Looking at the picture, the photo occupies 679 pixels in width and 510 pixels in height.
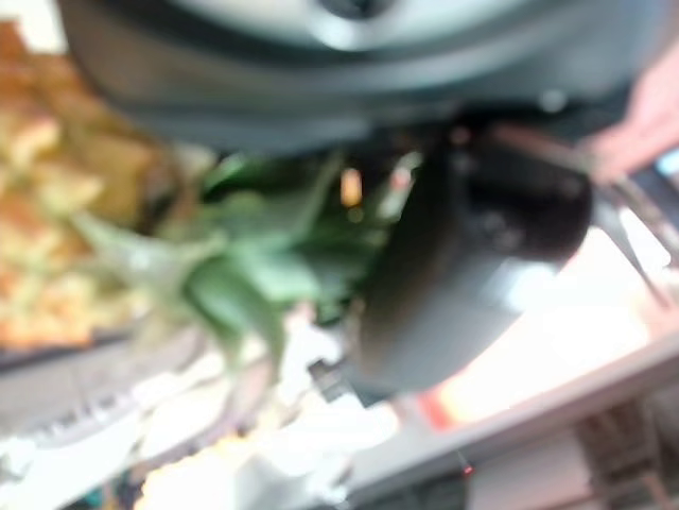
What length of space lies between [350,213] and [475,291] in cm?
6.4

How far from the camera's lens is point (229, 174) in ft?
0.348

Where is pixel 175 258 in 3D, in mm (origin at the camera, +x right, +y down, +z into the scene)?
(-56, -4, 100)

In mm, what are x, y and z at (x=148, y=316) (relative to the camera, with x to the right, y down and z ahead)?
(-67, 15, 103)

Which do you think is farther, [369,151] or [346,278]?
[346,278]

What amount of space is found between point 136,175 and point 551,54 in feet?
0.432

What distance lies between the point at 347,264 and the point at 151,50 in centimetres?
7.5

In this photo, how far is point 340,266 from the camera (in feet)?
0.351

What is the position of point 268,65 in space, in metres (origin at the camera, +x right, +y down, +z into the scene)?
(-0.011, -0.027, 0.042)

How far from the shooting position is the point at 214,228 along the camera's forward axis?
0.103 m

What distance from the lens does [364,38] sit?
4.0cm

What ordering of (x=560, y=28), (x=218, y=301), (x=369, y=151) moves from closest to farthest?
(x=560, y=28)
(x=369, y=151)
(x=218, y=301)

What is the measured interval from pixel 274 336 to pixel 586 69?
0.322 feet

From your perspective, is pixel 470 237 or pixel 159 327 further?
pixel 159 327

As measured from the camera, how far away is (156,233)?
0.105 meters

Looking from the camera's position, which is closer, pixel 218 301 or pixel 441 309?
pixel 441 309

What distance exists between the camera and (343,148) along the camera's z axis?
2.40 inches

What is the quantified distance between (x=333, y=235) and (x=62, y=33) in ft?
0.258

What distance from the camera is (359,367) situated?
0.096 m

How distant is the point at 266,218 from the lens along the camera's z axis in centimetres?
10.5

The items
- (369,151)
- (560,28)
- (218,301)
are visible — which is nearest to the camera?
(560,28)

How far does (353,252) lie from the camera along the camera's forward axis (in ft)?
0.356
